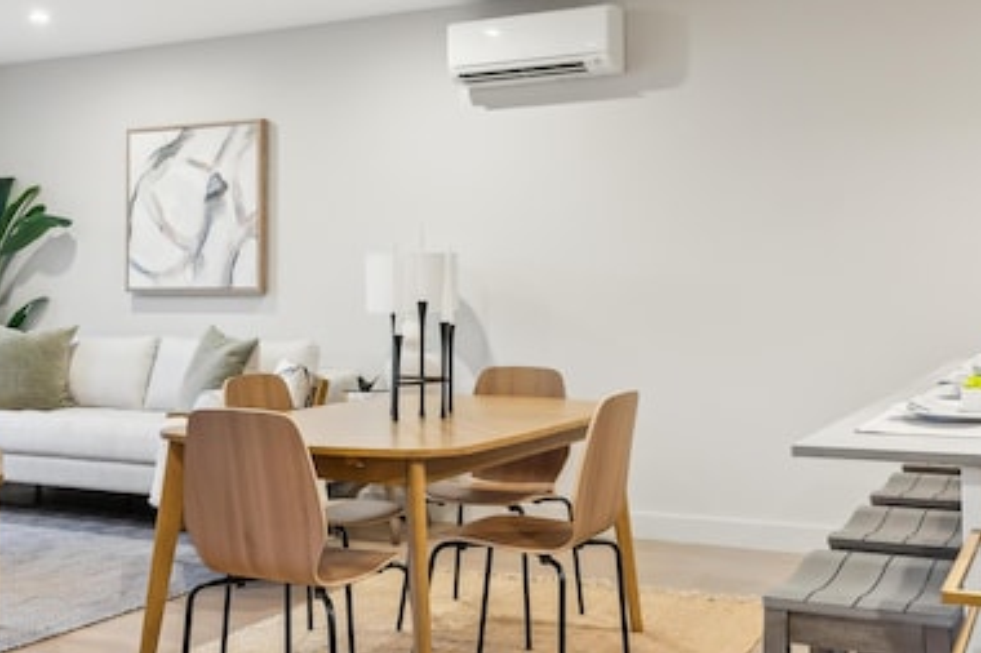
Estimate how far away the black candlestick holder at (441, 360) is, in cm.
358.8
